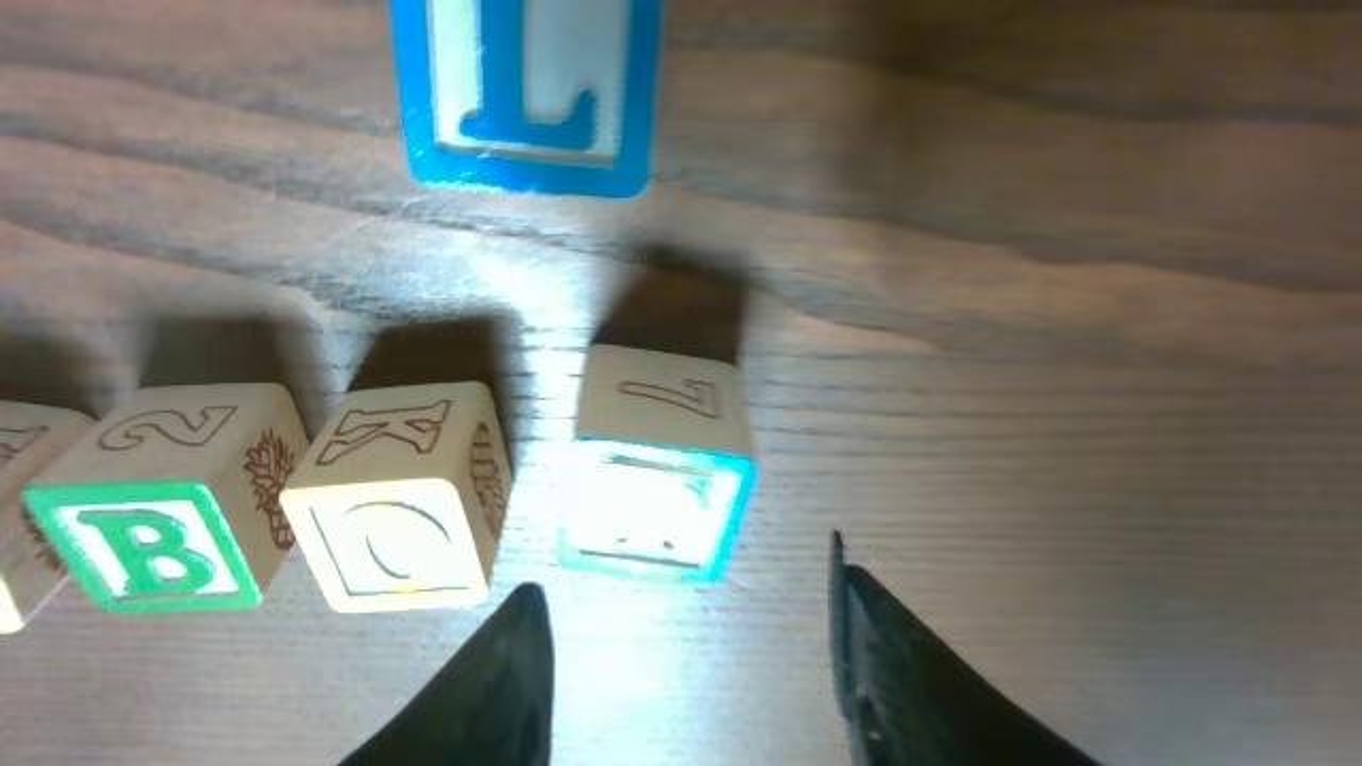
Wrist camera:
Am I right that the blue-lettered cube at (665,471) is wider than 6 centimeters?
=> Nope.
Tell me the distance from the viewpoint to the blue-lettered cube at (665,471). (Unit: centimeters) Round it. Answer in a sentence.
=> Looking through the camera, the blue-lettered cube at (665,471) is about 11 centimeters away.
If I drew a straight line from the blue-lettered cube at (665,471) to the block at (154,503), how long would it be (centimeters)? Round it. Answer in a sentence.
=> The direct distance between the blue-lettered cube at (665,471) and the block at (154,503) works out to 8 centimeters.
